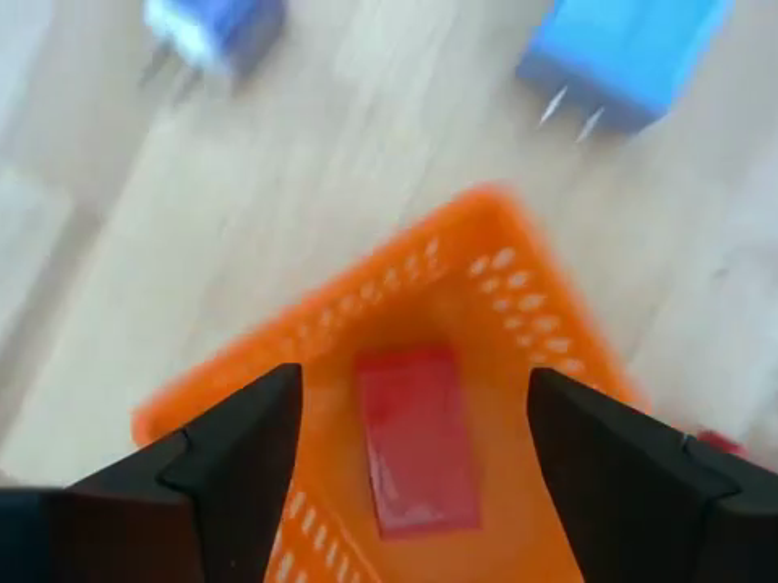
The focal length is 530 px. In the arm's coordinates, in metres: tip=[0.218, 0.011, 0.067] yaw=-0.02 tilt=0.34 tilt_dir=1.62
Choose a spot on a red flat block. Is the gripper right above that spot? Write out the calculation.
Red flat block: pixel (412, 438)
Where the gripper would land: (401, 353)
Gap right in the image ≈ 0.004 m
Gap up in the image ≈ -0.026 m
Image right, in the arm's axes = (cos(yaw), sin(yaw)) = (cos(-0.02), sin(-0.02)) = (1.000, -0.020)
Image up, in the arm's axes = (-sin(yaw), cos(yaw)) = (0.020, 1.000)
Move = gap right × image right + gap up × image up = 0.004 × (1.000, -0.020) + (-0.026) × (0.020, 1.000) = (0.003, -0.026) m
New position = tip + move = (0.218, 0.011) + (0.003, -0.026) = (0.221, -0.015) m
Length of the move = √(0.003² + (-0.026)²) = 0.026 m
Lined up (within 0.02 m)? 0.026 ≥ 0.02, so no
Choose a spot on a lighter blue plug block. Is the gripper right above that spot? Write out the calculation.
Lighter blue plug block: pixel (624, 52)
Where the gripper would land: (401, 353)
Gap right in the image ≈ 0.065 m
Gap up in the image ≈ 0.089 m
Image right, in the arm's axes = (cos(yaw), sin(yaw)) = (cos(-0.02), sin(-0.02)) = (1.000, -0.020)
Image up, in the arm's axes = (-sin(yaw), cos(yaw)) = (0.020, 1.000)
Move = gap right × image right + gap up × image up = 0.065 × (1.000, -0.020) + 0.089 × (0.020, 1.000) = (0.067, 0.088) m
New position = tip + move = (0.218, 0.011) + (0.067, 0.088) = (0.285, 0.099) m
Length of the move = √(0.067² + 0.088²) = 0.111 m
Lined up (within 0.02 m)? 0.111 ≥ 0.02, so no
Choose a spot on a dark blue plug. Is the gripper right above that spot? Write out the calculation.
Dark blue plug: pixel (218, 26)
Where the gripper would land: (401, 353)
Gap right in the image ≈ -0.054 m
Gap up in the image ≈ 0.100 m
Image right, in the arm's axes = (cos(yaw), sin(yaw)) = (cos(-0.02), sin(-0.02)) = (1.000, -0.020)
Image up, in the arm's axes = (-sin(yaw), cos(yaw)) = (0.020, 1.000)
Move = gap right × image right + gap up × image up = -0.054 × (1.000, -0.020) + 0.100 × (0.020, 1.000) = (-0.052, 0.101) m
New position = tip + move = (0.218, 0.011) + (-0.052, 0.101) = (0.166, 0.112) m
Length of the move = √((-0.052)² + 0.101²) = 0.114 m
Lined up (within 0.02 m)? 0.114 ≥ 0.02, so no
